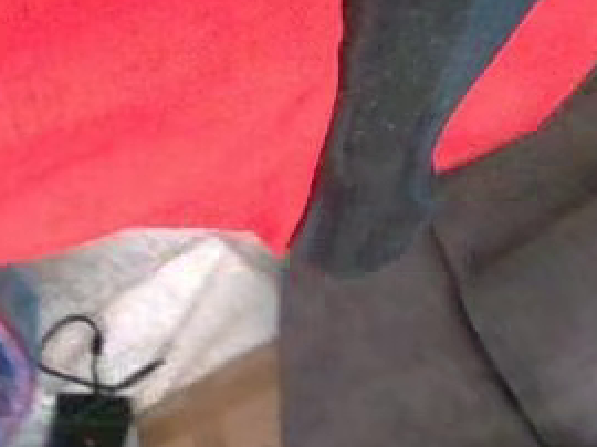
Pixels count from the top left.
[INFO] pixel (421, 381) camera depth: 76.7 centimeters
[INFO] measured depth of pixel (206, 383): 113.9 centimeters
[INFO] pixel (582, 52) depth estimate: 11.8 centimeters
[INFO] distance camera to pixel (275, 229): 9.0 centimeters
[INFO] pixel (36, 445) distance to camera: 117.7 centimeters
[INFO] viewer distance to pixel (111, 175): 6.7 centimeters
